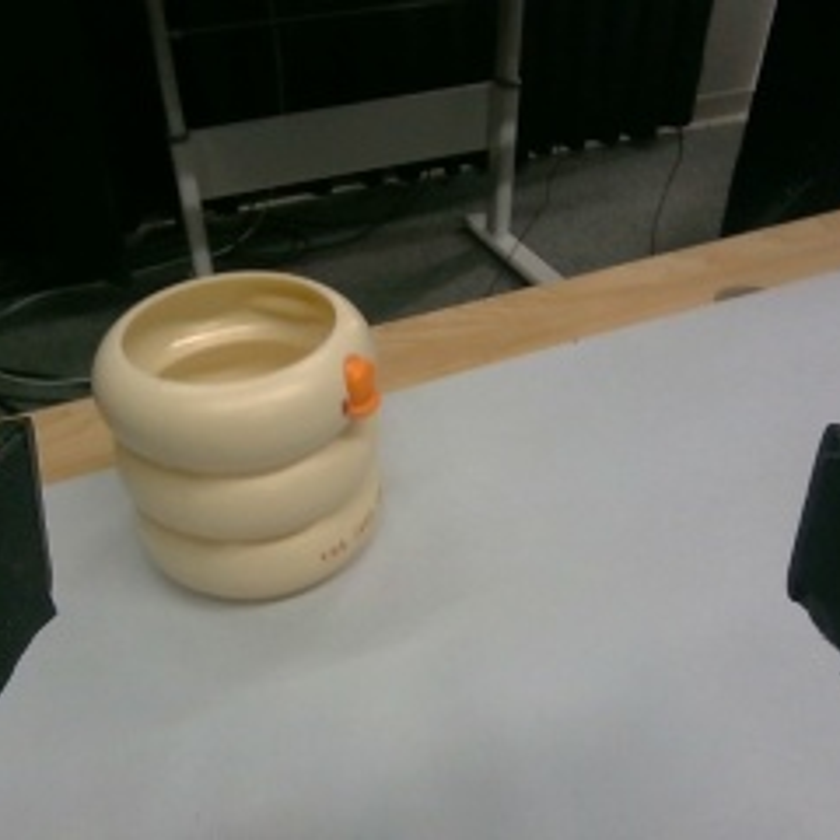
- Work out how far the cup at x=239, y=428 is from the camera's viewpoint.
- approx. 9.7 in
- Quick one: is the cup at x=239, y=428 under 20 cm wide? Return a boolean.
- true
